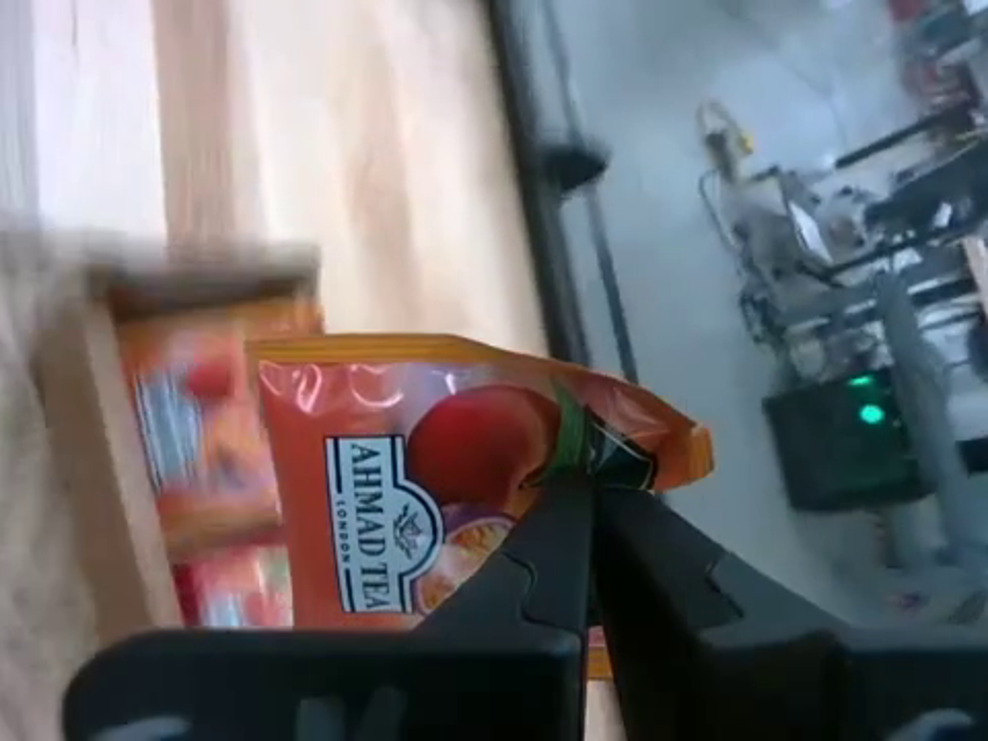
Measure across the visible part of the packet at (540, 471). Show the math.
True size ≈ 7.1 cm
Opposite edges: (281, 488), (710, 460)
Apparent size = √((710 − 281)² + (488 − 460)²) = 430 px
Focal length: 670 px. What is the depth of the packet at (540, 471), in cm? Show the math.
Distance from the camera = focal length × true size / apparent size = 670 × 7.1 / 430 = 11.1 cm
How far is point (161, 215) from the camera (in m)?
0.273
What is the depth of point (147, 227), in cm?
26.7
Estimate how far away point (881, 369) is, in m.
2.344
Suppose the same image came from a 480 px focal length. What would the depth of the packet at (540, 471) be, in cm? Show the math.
Distance from the camera = focal length × true size / apparent size = 480 × 7.1 / 430 = 7.9 cm
